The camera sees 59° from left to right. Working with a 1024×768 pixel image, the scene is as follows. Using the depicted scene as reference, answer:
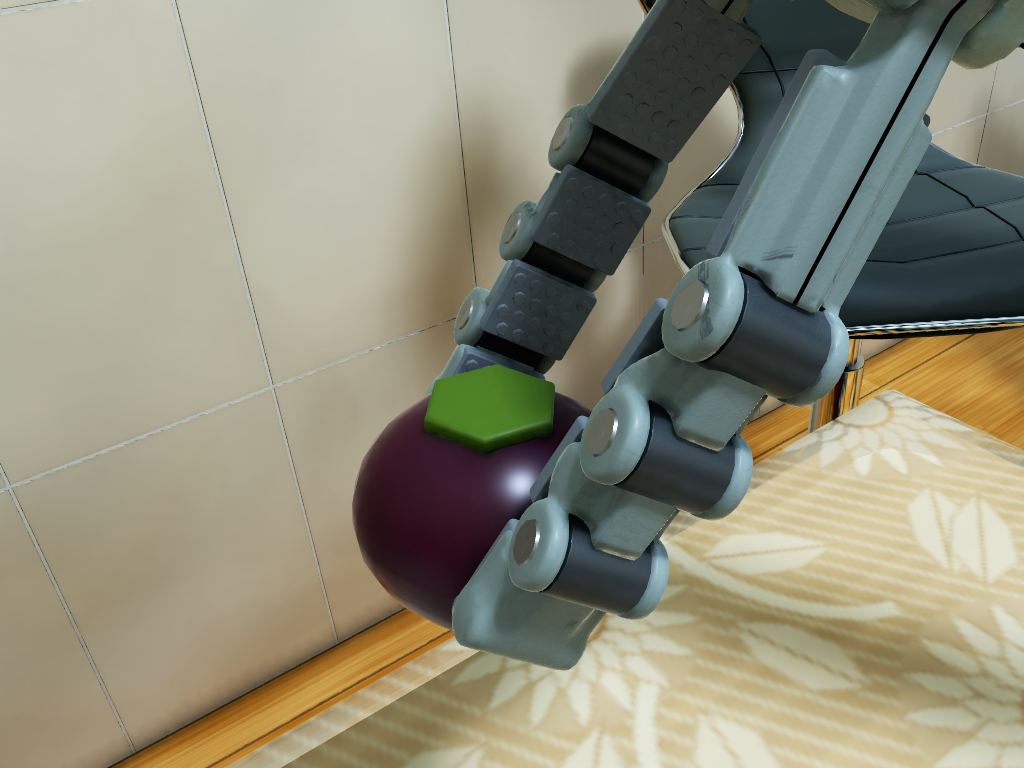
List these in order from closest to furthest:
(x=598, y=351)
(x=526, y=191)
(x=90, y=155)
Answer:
(x=90, y=155)
(x=526, y=191)
(x=598, y=351)

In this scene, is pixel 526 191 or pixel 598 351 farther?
pixel 598 351

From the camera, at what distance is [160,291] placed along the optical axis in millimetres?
944

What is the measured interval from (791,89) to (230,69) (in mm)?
873

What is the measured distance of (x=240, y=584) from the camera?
3.801 ft

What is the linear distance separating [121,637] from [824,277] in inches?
44.69

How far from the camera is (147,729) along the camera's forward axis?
116.7 cm

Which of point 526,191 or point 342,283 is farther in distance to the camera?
point 526,191

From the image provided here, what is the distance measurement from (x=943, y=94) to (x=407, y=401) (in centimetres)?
113.6

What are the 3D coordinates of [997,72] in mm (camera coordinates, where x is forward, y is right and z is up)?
(1685, 904, 580)

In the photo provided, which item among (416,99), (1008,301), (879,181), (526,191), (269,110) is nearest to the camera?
(879,181)

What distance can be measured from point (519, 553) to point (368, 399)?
1024 mm

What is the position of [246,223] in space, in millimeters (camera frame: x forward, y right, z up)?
(968, -284, 171)

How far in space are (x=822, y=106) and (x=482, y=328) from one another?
0.331ft

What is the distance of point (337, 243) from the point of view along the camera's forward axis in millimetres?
1040

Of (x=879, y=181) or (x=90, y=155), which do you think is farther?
(x=90, y=155)

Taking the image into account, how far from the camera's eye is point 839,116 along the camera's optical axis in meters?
0.123

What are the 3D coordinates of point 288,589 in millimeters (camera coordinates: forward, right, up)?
(1208, -298, -274)

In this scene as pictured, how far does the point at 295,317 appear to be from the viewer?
3.437ft

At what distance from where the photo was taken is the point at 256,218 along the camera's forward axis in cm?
97.2

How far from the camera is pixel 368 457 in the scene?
188mm

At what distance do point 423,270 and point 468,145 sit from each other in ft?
0.527

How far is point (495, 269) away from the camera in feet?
3.900
